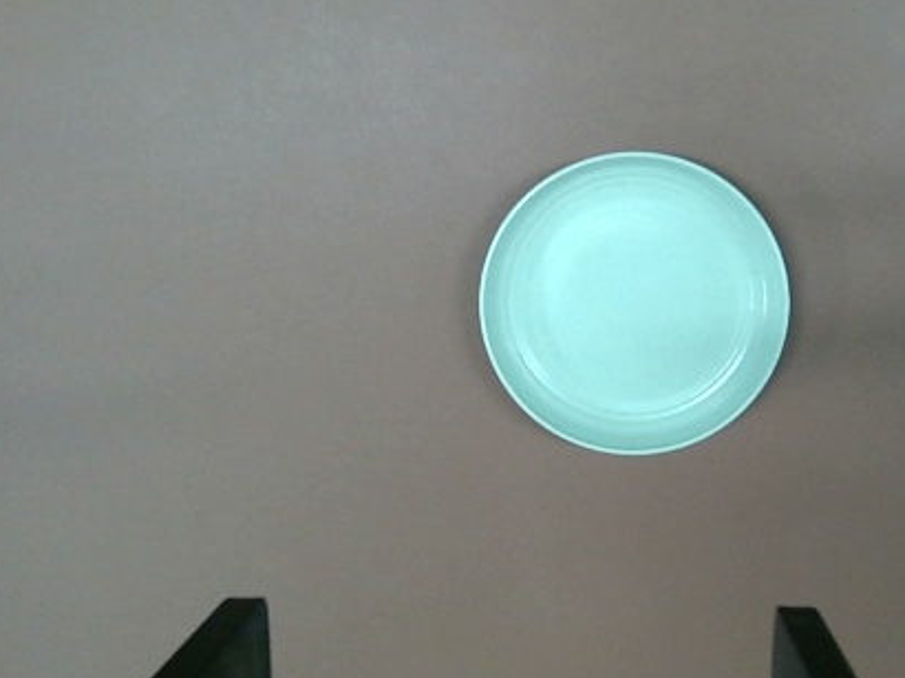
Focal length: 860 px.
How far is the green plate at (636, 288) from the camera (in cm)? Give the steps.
True size ≈ 19.9 cm
Edge pixels: (480, 303), (789, 303)
Apparent size = 789 - 480 = 309 px
Depth = focal length · true size / apparent size = 860 · 19.9 / 309 = 55.4 cm
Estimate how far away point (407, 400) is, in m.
0.601
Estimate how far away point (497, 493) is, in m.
0.613
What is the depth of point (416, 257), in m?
0.579
